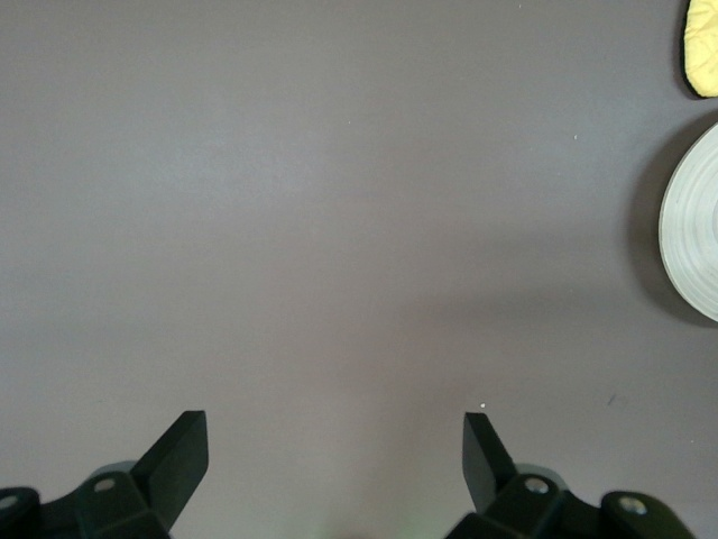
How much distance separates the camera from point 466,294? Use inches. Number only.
24.0
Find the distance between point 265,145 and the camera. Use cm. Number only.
58.2
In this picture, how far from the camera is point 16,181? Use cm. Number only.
59.8
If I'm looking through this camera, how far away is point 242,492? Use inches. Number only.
26.4
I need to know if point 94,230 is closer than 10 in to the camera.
No
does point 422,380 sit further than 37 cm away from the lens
Yes
